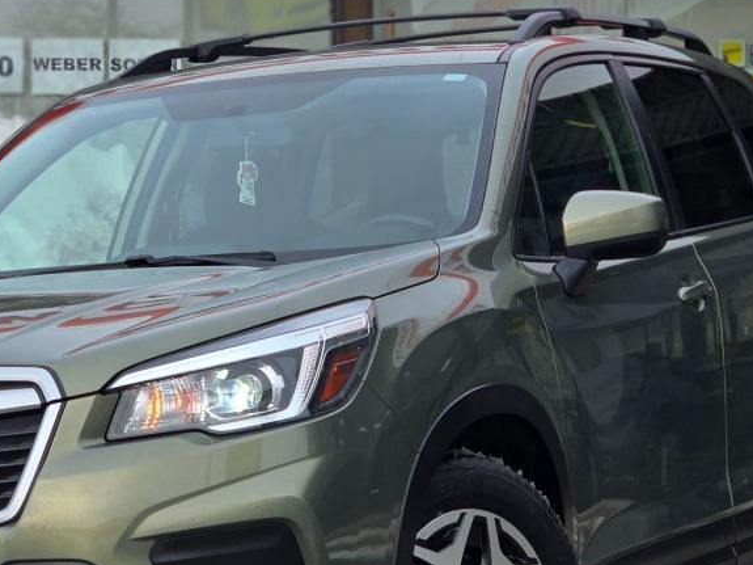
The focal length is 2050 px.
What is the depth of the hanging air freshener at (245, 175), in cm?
532.4
